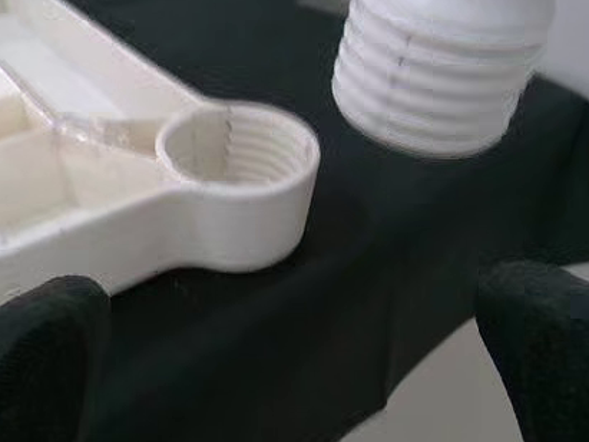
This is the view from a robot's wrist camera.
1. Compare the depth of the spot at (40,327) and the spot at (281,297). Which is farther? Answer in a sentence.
In terms of distance to the camera, between the spot at (40,327) and the spot at (281,297) the larger belongs to the spot at (281,297).
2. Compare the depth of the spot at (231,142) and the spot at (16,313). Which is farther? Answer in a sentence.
In terms of distance to the camera, between the spot at (231,142) and the spot at (16,313) the larger belongs to the spot at (231,142).
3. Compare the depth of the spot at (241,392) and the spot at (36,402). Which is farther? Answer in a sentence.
In terms of distance to the camera, between the spot at (241,392) and the spot at (36,402) the larger belongs to the spot at (241,392).
